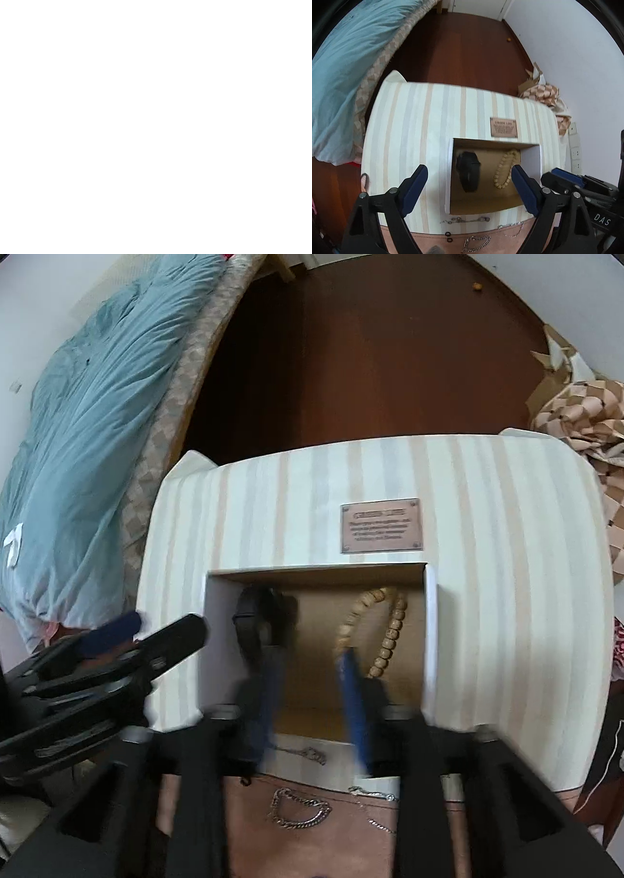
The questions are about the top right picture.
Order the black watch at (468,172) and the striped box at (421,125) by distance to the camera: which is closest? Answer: black watch
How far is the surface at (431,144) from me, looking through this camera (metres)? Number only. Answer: 0.238
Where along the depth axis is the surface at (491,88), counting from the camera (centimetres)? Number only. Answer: 86.4
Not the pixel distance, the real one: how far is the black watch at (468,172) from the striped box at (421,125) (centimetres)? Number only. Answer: 14.2
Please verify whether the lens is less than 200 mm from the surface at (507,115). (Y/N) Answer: N.
